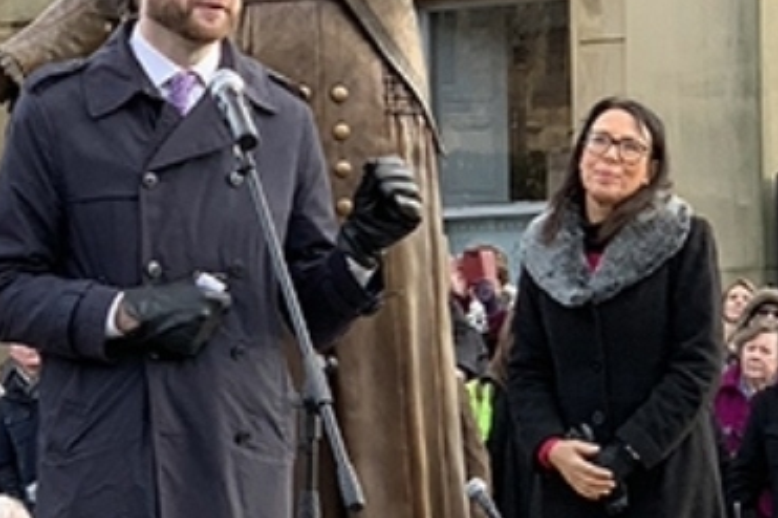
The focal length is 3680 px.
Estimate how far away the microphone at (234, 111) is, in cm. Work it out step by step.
Edge pixels: (219, 70), (256, 148)
Real size parallel to the image plane ~ 15.8 cm
Size in pixels = sqrt((256 - 219)**2 + (148 - 70)**2) = 86 px
Distance = focal length * real size / size in pixels = 3680 * 15.8 / 86 = 676.1 cm
